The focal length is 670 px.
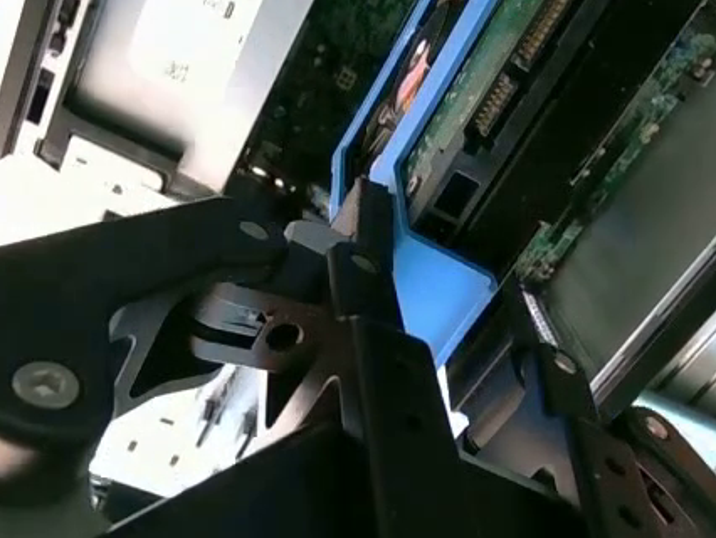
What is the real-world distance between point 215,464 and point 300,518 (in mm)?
578

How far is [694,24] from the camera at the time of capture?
1.385 feet

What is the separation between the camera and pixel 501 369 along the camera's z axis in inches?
5.00

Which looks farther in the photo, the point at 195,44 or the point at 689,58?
the point at 689,58

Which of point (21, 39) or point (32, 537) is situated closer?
point (32, 537)

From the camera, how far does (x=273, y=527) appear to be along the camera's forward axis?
0.221ft

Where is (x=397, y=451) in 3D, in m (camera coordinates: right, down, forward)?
(0.005, 0.021, 0.075)

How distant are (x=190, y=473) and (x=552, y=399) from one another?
22.33 inches

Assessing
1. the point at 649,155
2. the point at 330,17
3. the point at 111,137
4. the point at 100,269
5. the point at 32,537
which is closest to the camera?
the point at 32,537

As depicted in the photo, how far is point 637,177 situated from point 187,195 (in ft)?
1.027

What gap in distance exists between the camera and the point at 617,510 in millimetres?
83

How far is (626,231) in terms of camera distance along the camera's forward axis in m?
0.446

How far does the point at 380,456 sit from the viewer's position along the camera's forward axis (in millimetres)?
73

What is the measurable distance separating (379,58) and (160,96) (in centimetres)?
17.6

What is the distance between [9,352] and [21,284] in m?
0.011

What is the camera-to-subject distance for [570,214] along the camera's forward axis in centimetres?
48.6

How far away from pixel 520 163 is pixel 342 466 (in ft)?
0.248

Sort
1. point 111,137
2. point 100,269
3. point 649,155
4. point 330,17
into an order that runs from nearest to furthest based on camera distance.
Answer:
point 100,269 → point 111,137 → point 330,17 → point 649,155

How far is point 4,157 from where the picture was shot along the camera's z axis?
0.991 ft

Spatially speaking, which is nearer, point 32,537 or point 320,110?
point 32,537

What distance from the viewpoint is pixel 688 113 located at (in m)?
0.437

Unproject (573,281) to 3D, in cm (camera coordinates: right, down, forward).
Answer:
(15.8, 0.9, 48.1)

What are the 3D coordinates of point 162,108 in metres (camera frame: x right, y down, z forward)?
(-0.088, -0.072, 0.306)
